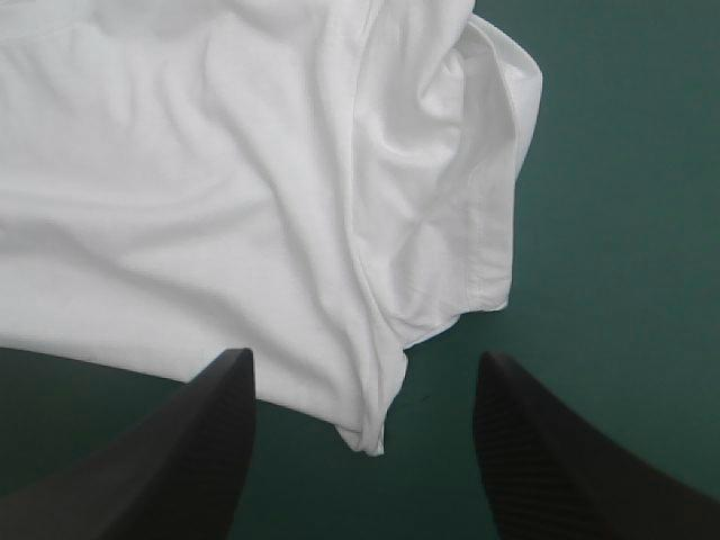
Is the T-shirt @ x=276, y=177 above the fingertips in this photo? Yes.
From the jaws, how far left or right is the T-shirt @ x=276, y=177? Left by 4.8 cm.
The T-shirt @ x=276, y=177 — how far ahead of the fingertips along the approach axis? 20.1 cm.
